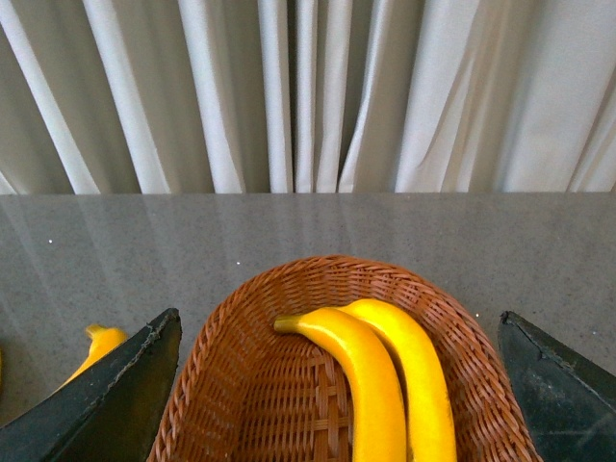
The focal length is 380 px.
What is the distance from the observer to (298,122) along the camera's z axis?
0.595 meters

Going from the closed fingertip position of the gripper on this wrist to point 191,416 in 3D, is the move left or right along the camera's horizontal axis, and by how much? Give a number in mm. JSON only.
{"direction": "left", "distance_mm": 91}

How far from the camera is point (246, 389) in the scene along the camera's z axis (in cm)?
33.1

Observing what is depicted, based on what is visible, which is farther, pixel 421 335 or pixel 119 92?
pixel 119 92

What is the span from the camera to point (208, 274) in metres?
0.490

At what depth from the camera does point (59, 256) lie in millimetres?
526

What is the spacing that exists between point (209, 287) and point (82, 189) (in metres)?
0.385

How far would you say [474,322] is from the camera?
1.069ft

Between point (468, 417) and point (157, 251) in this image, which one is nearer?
point (468, 417)

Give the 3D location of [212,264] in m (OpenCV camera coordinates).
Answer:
(-0.127, 0.038, 0.507)

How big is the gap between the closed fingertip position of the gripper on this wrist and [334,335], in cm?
23.8

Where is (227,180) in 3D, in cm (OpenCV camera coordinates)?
(-13.9, -9.5, 66.5)

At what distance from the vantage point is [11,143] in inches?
25.17

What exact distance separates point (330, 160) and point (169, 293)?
0.325m

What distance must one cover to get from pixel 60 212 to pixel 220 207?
0.266 m

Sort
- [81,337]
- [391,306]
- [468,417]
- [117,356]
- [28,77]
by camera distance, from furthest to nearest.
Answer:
[28,77], [81,337], [391,306], [468,417], [117,356]

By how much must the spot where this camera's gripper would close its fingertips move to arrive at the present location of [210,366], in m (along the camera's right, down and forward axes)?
(-0.086, 0.083, 0.206)

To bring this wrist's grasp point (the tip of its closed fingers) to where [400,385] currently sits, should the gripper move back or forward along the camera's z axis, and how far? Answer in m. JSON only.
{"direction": "forward", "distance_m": 0.193}

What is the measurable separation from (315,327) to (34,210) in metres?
0.563

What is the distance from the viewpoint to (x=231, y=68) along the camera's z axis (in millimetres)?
579

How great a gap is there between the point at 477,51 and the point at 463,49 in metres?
0.023

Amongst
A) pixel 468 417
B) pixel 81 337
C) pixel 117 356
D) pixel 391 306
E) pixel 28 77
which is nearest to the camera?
pixel 117 356

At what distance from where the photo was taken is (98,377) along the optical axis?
71 millimetres

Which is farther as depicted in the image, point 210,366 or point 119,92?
point 119,92

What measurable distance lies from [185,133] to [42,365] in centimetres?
41.8

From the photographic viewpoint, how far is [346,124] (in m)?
0.608

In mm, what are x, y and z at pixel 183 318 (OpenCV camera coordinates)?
(-139, 93, 427)
